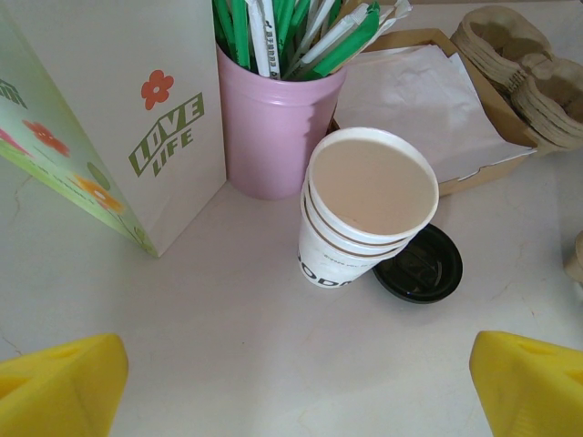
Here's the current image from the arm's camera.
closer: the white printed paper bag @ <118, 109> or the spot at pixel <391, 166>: white printed paper bag @ <118, 109>
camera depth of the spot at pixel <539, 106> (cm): 40.0
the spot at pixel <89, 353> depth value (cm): 8.0
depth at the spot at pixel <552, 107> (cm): 39.5
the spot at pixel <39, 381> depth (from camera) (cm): 6.7
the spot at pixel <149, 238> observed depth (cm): 30.0
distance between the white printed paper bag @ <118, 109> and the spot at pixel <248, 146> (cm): 13.4
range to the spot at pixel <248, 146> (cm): 31.7
